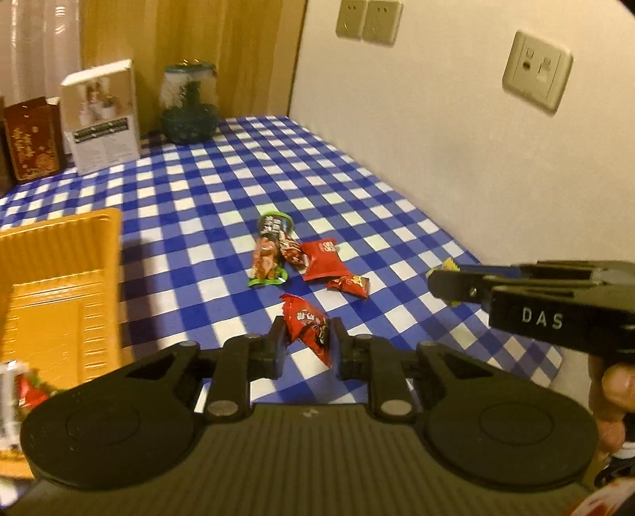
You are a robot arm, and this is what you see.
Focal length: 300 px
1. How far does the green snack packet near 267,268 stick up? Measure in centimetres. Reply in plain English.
Its top is 2.6 cm up.
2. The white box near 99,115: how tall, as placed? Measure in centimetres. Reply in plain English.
It's 18.6 cm tall.
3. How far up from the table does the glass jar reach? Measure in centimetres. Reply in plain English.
I'd say 16.2 cm.
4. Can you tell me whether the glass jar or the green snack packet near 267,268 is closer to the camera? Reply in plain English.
The closer one is the green snack packet.
